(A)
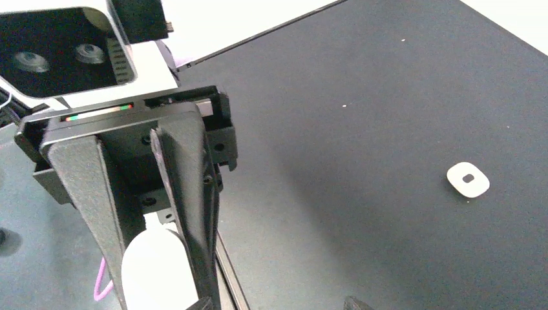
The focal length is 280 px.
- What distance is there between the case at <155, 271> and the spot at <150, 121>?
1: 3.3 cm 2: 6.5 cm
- 2: 6.5 cm
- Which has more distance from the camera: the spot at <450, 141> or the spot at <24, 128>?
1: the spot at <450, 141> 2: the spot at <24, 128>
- 1: the spot at <450, 141>
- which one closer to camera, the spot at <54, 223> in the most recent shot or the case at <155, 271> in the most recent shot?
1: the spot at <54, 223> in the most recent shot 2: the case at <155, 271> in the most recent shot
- 2: the case at <155, 271> in the most recent shot
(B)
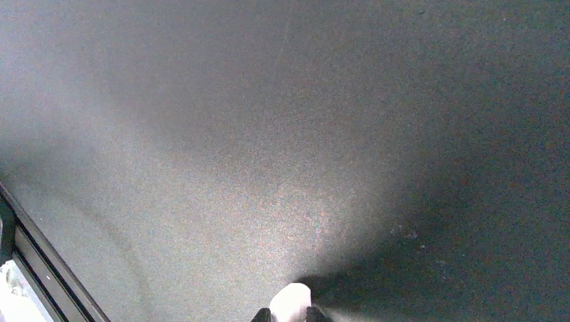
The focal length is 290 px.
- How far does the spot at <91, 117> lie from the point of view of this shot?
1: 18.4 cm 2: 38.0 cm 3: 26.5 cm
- 1: 18.4 cm
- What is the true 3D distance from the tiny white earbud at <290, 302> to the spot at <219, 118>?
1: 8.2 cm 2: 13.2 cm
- 1: 8.2 cm
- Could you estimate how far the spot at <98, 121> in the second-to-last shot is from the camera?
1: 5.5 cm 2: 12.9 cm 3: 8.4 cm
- 2: 12.9 cm
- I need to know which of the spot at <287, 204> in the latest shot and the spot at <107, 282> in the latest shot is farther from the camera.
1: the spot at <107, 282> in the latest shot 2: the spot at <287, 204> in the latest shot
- 1: the spot at <107, 282> in the latest shot
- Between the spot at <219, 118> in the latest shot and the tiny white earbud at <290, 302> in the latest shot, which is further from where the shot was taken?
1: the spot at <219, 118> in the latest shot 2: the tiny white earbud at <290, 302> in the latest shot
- 1: the spot at <219, 118> in the latest shot
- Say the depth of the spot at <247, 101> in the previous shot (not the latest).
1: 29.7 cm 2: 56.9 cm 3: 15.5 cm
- 2: 56.9 cm
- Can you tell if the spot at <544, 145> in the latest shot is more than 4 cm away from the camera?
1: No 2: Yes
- 2: Yes
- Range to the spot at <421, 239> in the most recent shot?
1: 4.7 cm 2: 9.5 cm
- 2: 9.5 cm
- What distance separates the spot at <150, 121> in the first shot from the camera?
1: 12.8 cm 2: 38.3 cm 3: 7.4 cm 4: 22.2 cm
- 1: 12.8 cm
